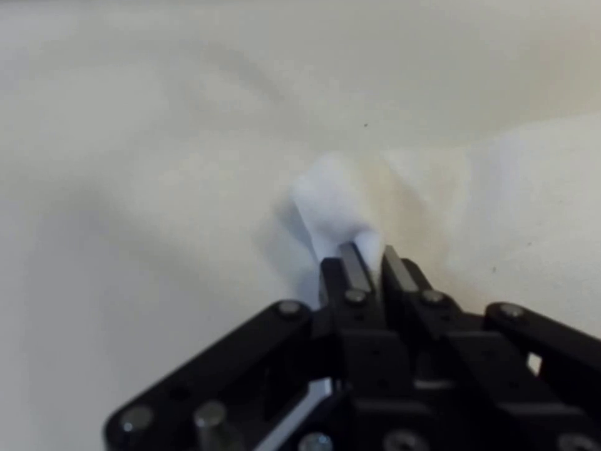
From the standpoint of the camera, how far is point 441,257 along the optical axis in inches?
7.39

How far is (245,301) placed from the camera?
173 millimetres

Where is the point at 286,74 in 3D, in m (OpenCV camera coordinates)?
(-0.006, -0.065, 0.198)

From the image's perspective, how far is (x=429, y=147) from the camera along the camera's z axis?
0.673ft

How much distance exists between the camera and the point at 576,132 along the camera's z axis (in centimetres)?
20.7

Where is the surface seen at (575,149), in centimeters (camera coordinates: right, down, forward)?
(11.9, -3.3, 20.5)

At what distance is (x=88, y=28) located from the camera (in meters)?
0.18

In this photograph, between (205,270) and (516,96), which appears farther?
(516,96)

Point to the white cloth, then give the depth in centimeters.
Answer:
(330, 193), 16.9 centimeters

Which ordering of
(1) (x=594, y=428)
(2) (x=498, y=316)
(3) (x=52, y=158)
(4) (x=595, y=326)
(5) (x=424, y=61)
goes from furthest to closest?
(5) (x=424, y=61)
(4) (x=595, y=326)
(3) (x=52, y=158)
(2) (x=498, y=316)
(1) (x=594, y=428)

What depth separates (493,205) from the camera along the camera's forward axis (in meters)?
0.19

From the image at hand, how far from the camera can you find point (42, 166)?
0.17 m

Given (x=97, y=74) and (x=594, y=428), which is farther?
(x=97, y=74)

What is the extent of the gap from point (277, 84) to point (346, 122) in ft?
0.11

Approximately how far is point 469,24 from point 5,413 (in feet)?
0.83

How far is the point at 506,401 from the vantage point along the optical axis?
3.36 inches

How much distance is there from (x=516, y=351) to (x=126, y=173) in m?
0.14

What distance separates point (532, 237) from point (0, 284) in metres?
0.20
